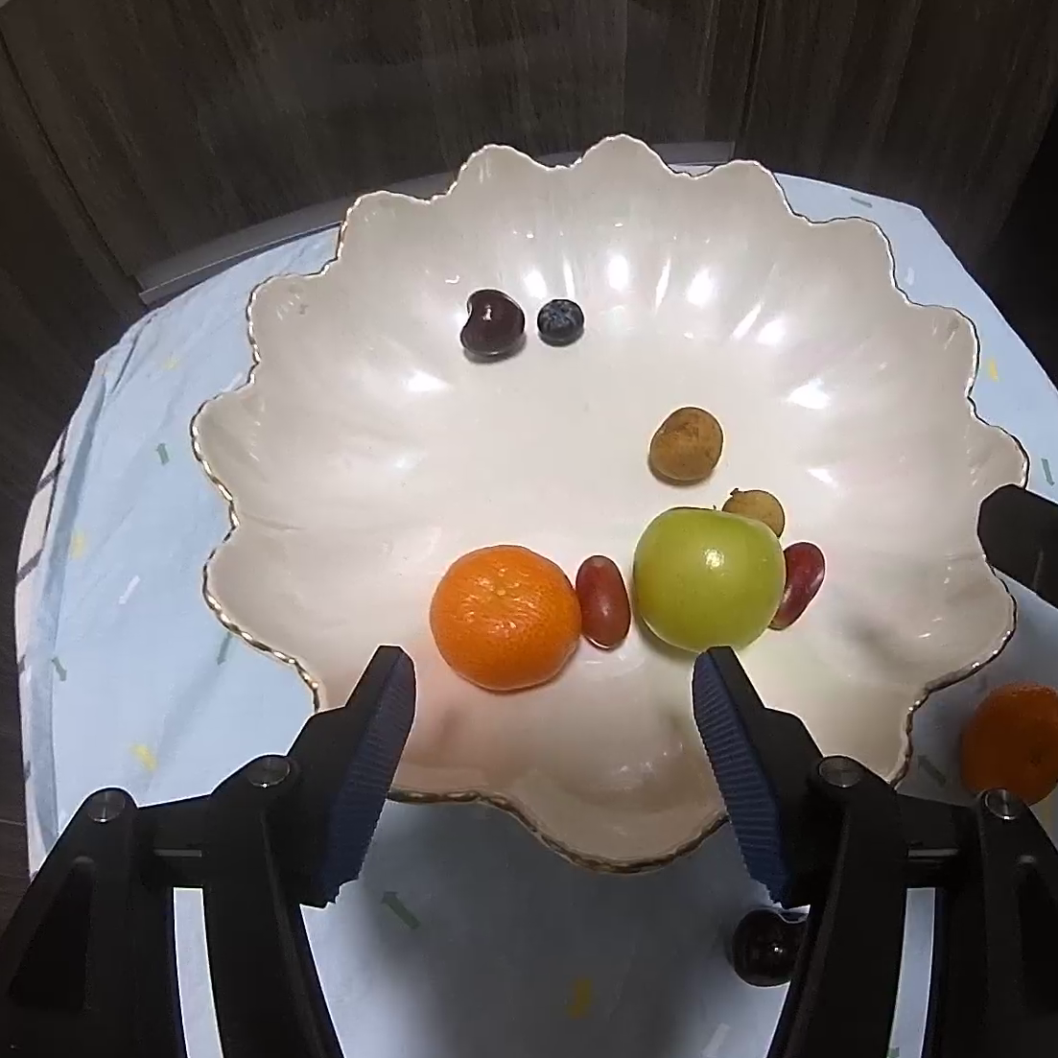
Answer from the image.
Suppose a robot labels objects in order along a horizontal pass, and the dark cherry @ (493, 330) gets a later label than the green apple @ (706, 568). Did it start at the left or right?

right

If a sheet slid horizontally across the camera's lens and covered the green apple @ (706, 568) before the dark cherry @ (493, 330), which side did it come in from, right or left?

right

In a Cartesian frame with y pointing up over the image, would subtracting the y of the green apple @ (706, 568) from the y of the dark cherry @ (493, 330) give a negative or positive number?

positive

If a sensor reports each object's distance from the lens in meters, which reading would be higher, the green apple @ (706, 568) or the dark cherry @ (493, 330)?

the dark cherry

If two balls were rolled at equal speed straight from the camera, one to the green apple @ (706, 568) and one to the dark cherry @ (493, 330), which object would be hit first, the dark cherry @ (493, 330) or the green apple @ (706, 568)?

the green apple

